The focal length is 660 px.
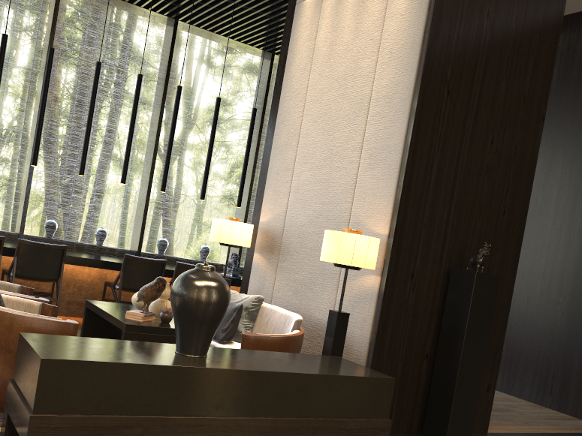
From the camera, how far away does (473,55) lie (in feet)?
15.5

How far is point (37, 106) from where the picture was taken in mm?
8466

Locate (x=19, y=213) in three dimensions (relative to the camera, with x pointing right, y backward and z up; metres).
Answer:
(-3.43, -8.50, 0.05)

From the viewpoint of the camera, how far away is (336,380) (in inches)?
139

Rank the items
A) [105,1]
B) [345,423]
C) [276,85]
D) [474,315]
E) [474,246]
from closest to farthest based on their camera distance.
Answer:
[345,423], [474,315], [474,246], [276,85], [105,1]

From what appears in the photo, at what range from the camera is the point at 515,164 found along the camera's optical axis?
5010mm

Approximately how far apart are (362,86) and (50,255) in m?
3.51

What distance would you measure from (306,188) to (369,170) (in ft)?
2.74

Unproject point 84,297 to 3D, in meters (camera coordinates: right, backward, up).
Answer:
(-2.33, -7.50, -0.90)

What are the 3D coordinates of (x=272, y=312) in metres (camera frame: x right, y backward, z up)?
(-0.14, -5.16, -0.74)

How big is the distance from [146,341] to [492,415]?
3283mm

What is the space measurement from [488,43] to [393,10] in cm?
72

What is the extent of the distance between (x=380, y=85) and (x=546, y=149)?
10.4ft

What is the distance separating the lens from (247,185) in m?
9.90

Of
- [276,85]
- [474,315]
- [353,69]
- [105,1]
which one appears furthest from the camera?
[105,1]

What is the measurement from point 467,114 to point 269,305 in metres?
2.07

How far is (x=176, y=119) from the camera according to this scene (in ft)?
26.2

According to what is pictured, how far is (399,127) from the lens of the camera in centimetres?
466

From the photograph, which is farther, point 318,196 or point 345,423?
point 318,196

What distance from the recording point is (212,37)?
952 cm

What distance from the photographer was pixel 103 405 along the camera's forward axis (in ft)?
9.50

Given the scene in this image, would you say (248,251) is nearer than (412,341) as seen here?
No

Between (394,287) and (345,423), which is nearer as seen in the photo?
(345,423)
